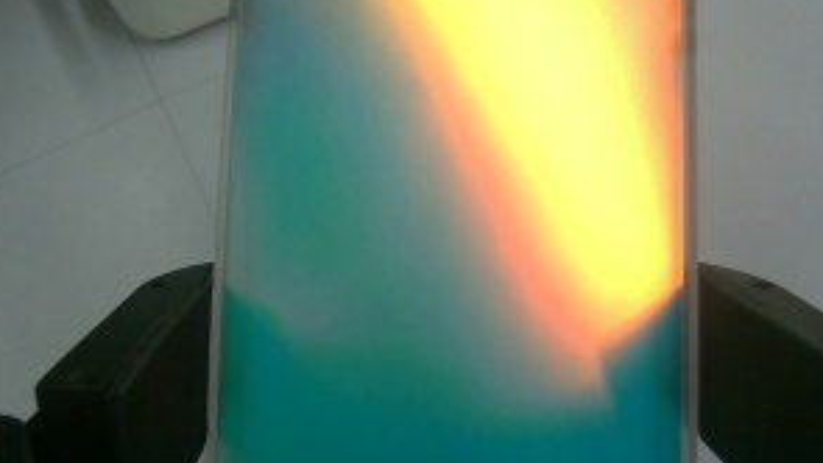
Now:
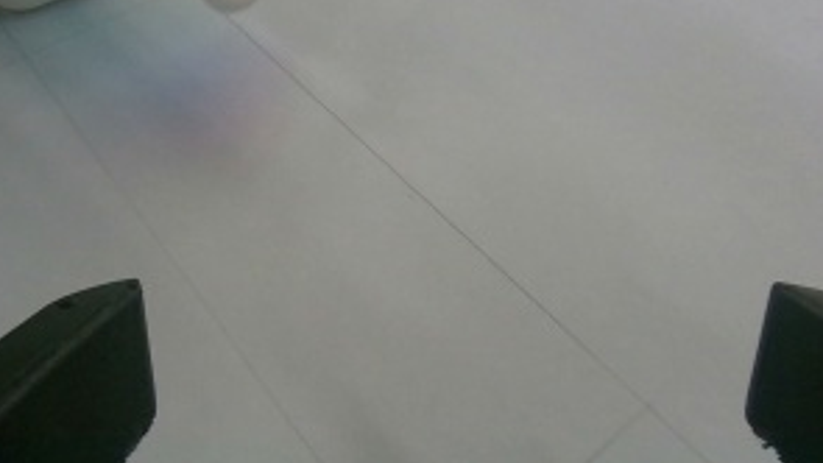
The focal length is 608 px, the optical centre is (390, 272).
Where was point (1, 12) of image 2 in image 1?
[136, 36]
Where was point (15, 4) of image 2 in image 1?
[155, 34]
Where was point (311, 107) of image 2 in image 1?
hidden
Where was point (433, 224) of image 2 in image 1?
hidden
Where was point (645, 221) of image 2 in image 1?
out of view
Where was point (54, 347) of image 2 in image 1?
on the gripper
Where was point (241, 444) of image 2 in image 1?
out of view
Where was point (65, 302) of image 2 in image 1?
on the gripper
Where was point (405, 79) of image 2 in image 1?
hidden
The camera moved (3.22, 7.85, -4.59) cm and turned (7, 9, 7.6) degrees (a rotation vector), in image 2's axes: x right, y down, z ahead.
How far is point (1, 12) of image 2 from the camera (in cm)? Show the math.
Match in image 1: (136, 36)
Lens distortion: small
With the camera's turn undone = (136, 36) rotated by (-7, -9, -7.6) degrees = (1, 145)
Parallax in y = 145 - 12 = 133 px
Pixels from centre = 145 - 272 = -127 px
Depth = (focal length · move down - pixels from centre · move ahead) / parallax = (608 · 7.85 - (-127) · (-4.59)) / 133 = (4772.8 - 582.93) / 133 = 4189.87 / 133 = 31.5 cm
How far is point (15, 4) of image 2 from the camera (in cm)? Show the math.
Match in image 1: (155, 34)
Lens distortion: small
With the camera's turn undone = (155, 34) rotated by (-7, -9, -7.6) degrees = (22, 141)
Parallax in y = 141 - 4 = 137 px
Pixels from centre = 141 - 272 = -131 px
Depth = (focal length · move down - pixels from centre · move ahead) / parallax = (608 · 7.85 - (-131) · (-4.59)) / 137 = (4772.8 - 601.29) / 137 = 4171.51 / 137 = 30.4 cm
